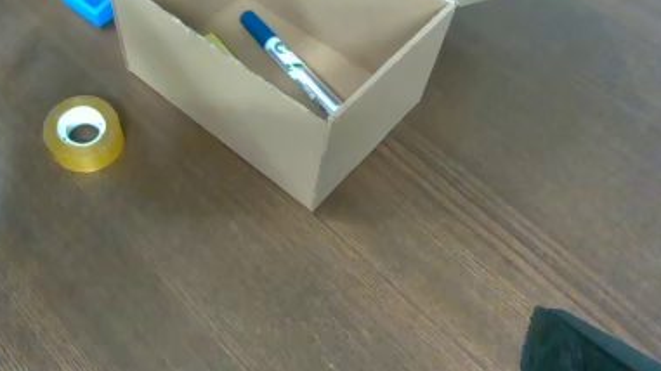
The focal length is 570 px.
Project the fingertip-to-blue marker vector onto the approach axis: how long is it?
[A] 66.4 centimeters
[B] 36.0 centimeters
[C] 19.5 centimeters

[B] 36.0 centimeters

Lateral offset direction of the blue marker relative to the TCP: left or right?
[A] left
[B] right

[B] right

